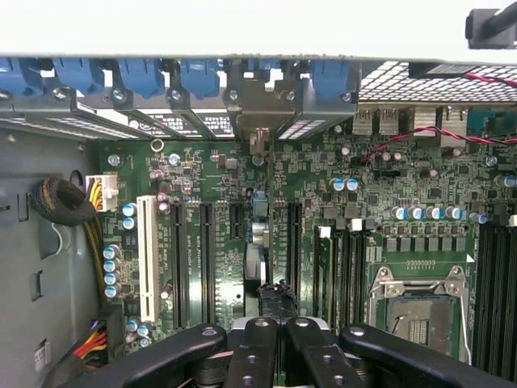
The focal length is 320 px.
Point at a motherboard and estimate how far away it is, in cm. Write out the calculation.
Position in the image: (367, 226)
Opposite edges: (103, 226), (479, 238)
Apparent size = sqrt((479 - 103)^2 + (238 - 226)^2) = 376 px
Real size: about 27.4 cm
Depth = focal length * real size / apparent size = 320 * 27.4 / 376 = 23.3 cm
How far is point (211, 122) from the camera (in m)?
0.149
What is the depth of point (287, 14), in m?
0.072
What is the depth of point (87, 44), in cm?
7.1
